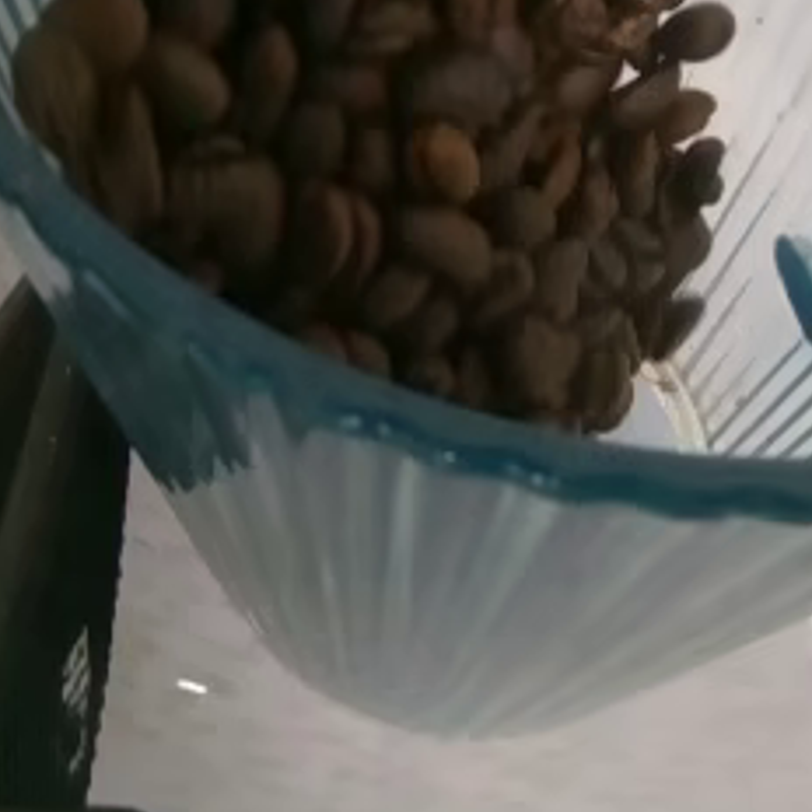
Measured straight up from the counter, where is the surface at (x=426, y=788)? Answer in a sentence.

Relative to the counter, the height of the surface at (x=426, y=788) is 0.0 centimeters.

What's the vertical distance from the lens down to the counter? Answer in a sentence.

The lens's height over the counter is 27.1 centimeters.

